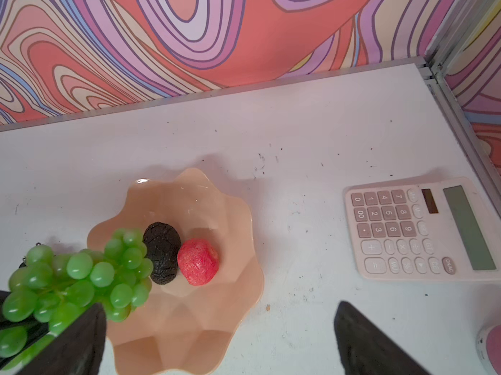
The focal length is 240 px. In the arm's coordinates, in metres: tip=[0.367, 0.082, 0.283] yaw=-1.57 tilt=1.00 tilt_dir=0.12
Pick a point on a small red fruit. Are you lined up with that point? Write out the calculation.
Small red fruit: at (197, 261)
Where the gripper would land if lowered straight down: (256, 324)
Error right in the picture: about -0.071 m
Error up in the picture: about 0.068 m
Picture right, in the arm's axes = (cos(yaw), sin(yaw)) = (cos(-1.57), sin(-1.57)) = (0.001, -1.000)
Picture up, in the arm's axes = (-sin(yaw), cos(yaw)) = (1.000, 0.001)
Move = error right * picture right + error up * picture up = -0.071 * (0.001, -1.000) + 0.068 * (1.000, 0.001) = (0.068, 0.071) m
Target = tip + move = (0.367, 0.082) + (0.068, 0.071) = (0.435, 0.153) m
Distance to move = sqrt(0.068^2 + 0.071^2) = 0.098 m
Lined up (within 0.02 m)? 0.098 >= 0.02, so no
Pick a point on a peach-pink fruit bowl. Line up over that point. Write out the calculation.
Peach-pink fruit bowl: at (183, 343)
Where the gripper would land if lowered straight down: (256, 324)
Error right in the picture: about -0.093 m
Error up in the picture: about -0.021 m
Picture right, in the arm's axes = (cos(yaw), sin(yaw)) = (cos(-1.57), sin(-1.57)) = (0.001, -1.000)
Picture up, in the arm's axes = (-sin(yaw), cos(yaw)) = (1.000, 0.001)
Move = error right * picture right + error up * picture up = -0.093 * (0.001, -1.000) + (-0.021) * (1.000, 0.001) = (-0.021, 0.093) m
Target = tip + move = (0.367, 0.082) + (-0.021, 0.093) = (0.346, 0.175) m
Distance to move = sqrt((-0.021)^2 + 0.093^2) = 0.095 m
Lined up to begin with (within 0.02 m)? 0.095 >= 0.02, so no
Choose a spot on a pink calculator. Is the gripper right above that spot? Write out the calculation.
Pink calculator: at (423, 227)
Where the gripper would land if lowered straight down: (256, 324)
Error right in the picture: about 0.234 m
Error up in the picture: about 0.111 m
Picture right, in the arm's axes = (cos(yaw), sin(yaw)) = (cos(-1.57), sin(-1.57)) = (0.001, -1.000)
Picture up, in the arm's axes = (-sin(yaw), cos(yaw)) = (1.000, 0.001)
Move = error right * picture right + error up * picture up = 0.234 * (0.001, -1.000) + 0.111 * (1.000, 0.001) = (0.111, -0.234) m
Target = tip + move = (0.367, 0.082) + (0.111, -0.234) = (0.478, -0.152) m
Distance to move = sqrt(0.111^2 + (-0.234)^2) = 0.259 m
Lined up (within 0.02 m)? 0.259 >= 0.02, so no
